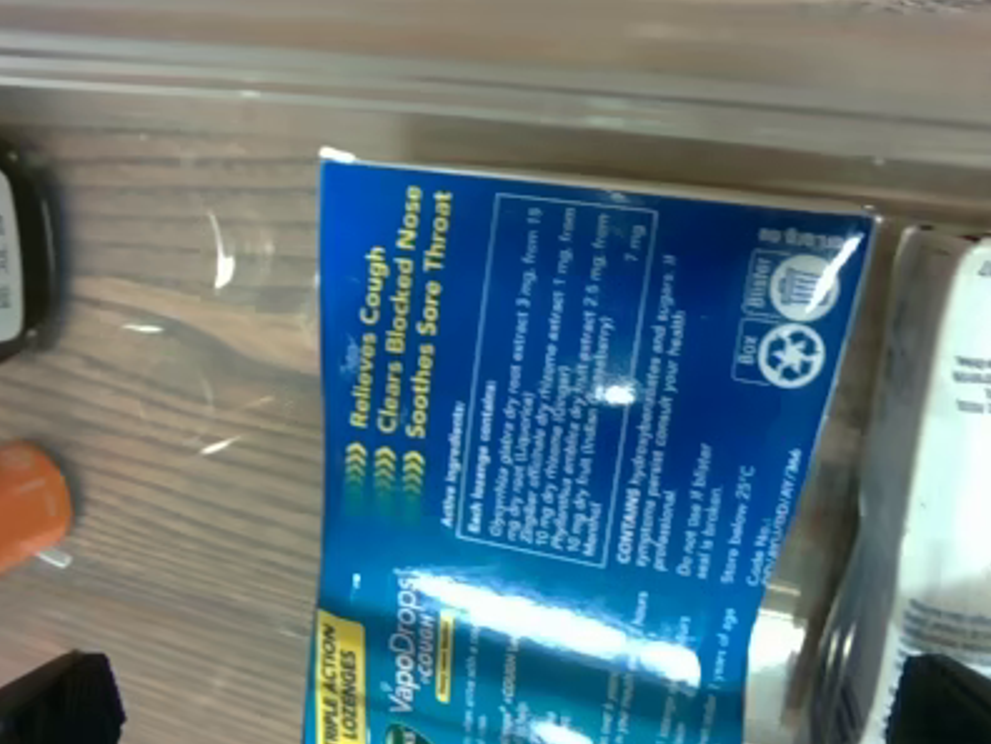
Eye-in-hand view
Left or right of the gripper: the container at x=168, y=88?

Looks like left.

Along the approach vector, what's the offset from the TCP to the container at x=168, y=88?

Estimated 107 mm.

Looking at the wrist feed, should the fingers be moved up or down to point at the container at x=168, y=88?

Up in the wrist-cam view.

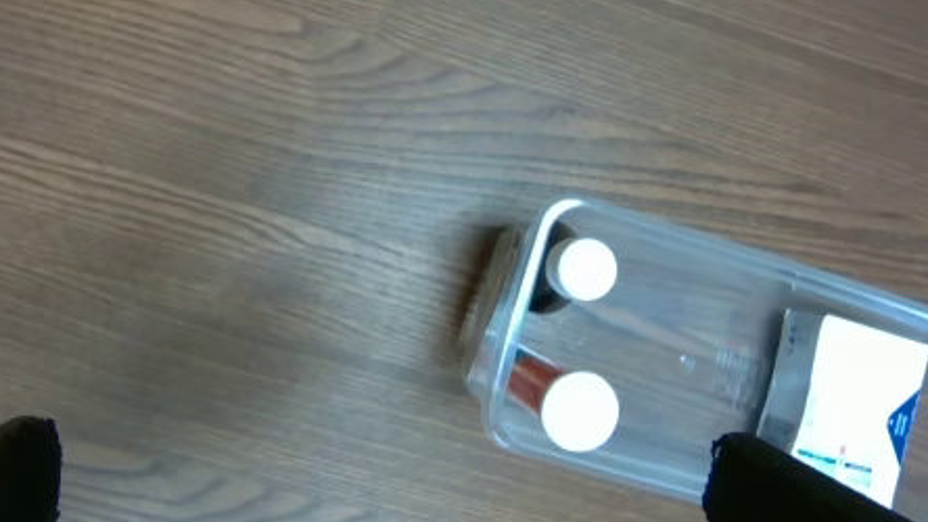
Left or right of the gripper: the container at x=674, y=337?

Looks like right.

Along the approach vector, what's the offset from the TCP to the container?

Estimated 298 mm.

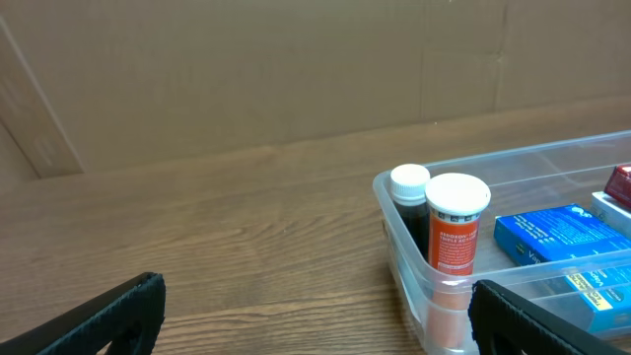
Left or right of the gripper: the blue box at x=559, y=233?

Looks like right.

Along the approach vector, what's the offset from the TCP to the container at x=546, y=176?

Estimated 195 mm.

